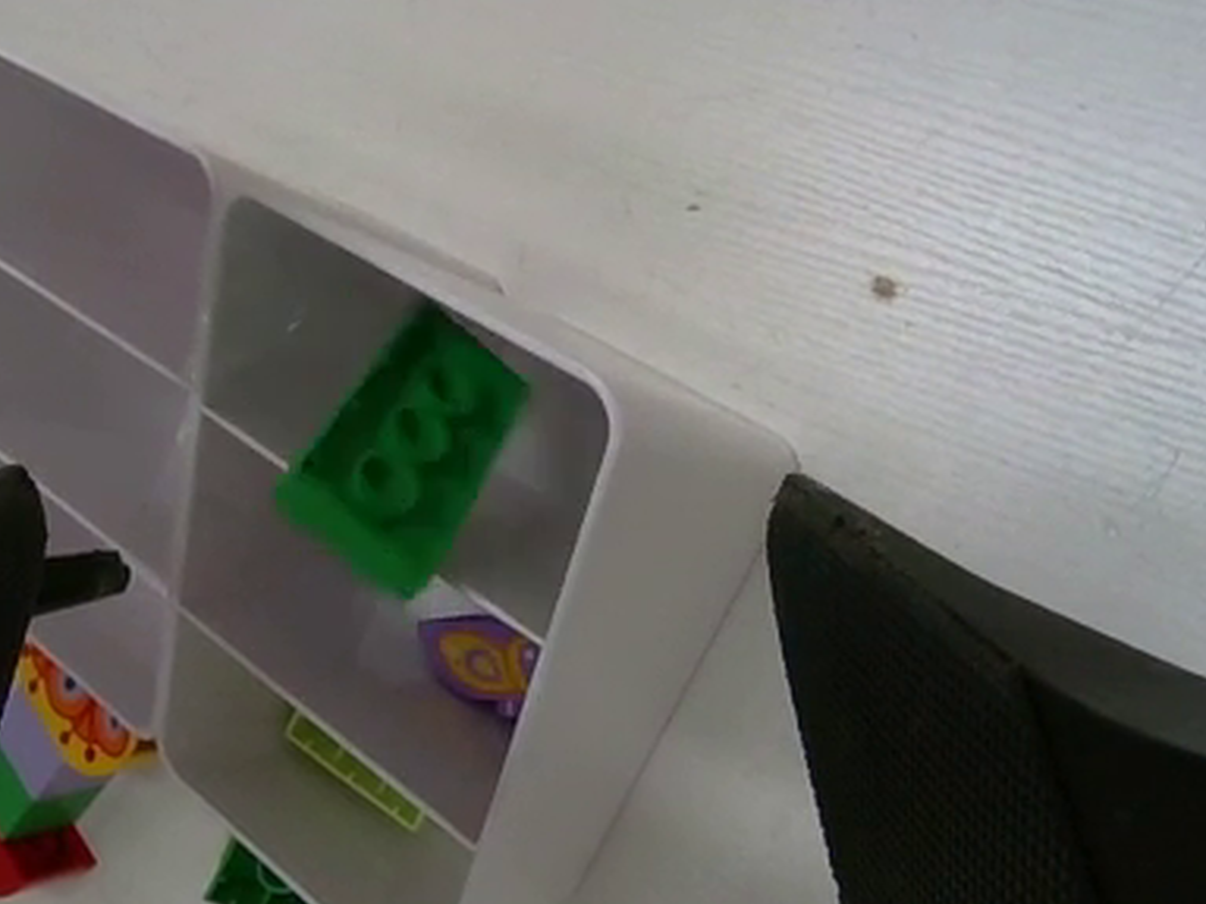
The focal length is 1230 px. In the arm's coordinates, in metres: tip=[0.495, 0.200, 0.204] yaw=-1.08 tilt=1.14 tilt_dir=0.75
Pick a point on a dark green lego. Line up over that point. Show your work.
Dark green lego: at (252, 896)
Going straight down, the gripper lands at: (615, 532)
Gap right in the picture ≈ -0.138 m
Gap up in the picture ≈ -0.091 m
Picture right, in the arm's axes = (cos(yaw), sin(yaw)) = (cos(-1.08), sin(-1.08)) = (0.471, -0.882)
Picture up, in the arm's axes = (-sin(yaw), cos(yaw)) = (0.882, 0.471)
Move = gap right × picture right + gap up × picture up = -0.138 × (0.471, -0.882) + (-0.091) × (0.882, 0.471) = (-0.145, 0.079) m
New position = tip + move = (0.495, 0.200) + (-0.145, 0.079) = (0.350, 0.279) m
Length of the move = √((-0.145)² + 0.079²) = 0.165 m
Lined up to begin with (within 0.02 m)? 0.165 ≥ 0.02, so no
